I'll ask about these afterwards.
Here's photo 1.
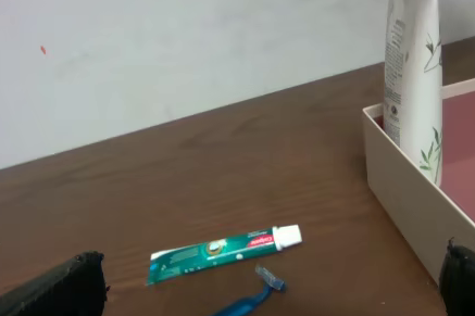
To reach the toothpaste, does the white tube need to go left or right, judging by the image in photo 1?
Left
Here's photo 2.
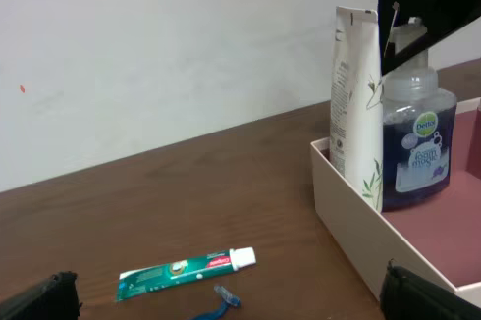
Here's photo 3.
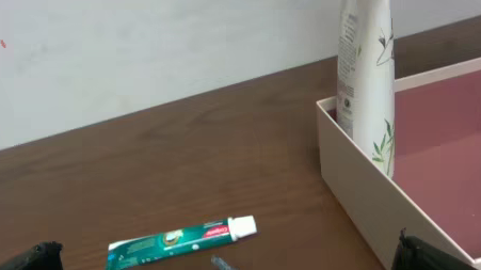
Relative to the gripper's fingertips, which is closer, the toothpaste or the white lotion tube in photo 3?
The white lotion tube
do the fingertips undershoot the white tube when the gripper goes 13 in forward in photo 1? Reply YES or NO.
NO
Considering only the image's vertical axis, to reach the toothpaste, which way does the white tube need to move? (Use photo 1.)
Down
